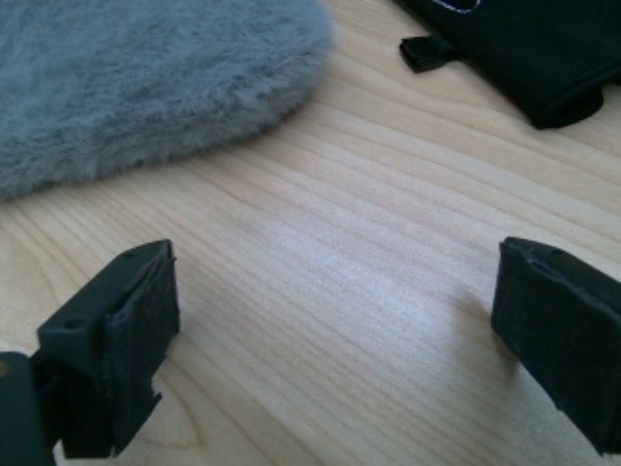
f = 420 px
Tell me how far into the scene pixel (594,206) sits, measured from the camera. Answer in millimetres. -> 122 millimetres
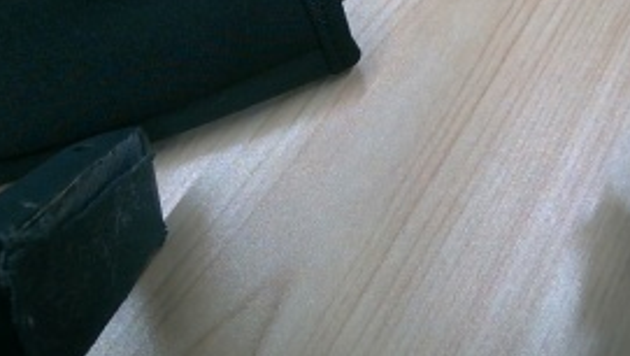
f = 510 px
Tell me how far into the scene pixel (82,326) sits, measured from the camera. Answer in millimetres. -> 69 millimetres
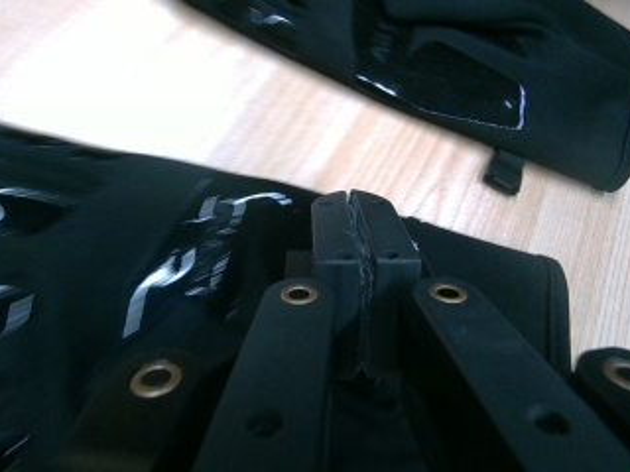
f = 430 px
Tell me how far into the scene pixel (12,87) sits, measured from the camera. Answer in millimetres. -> 134 millimetres
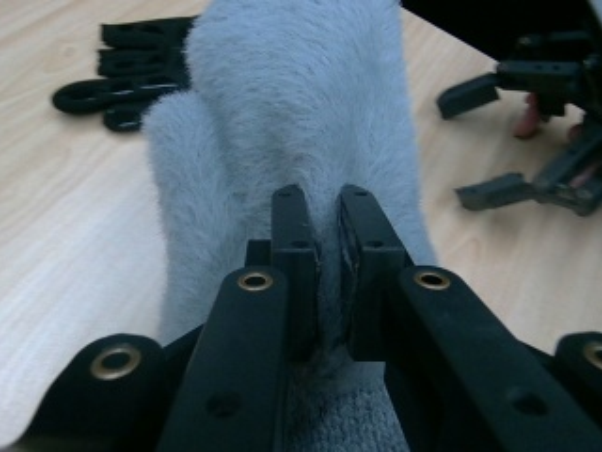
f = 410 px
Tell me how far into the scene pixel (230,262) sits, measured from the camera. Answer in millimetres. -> 142 millimetres
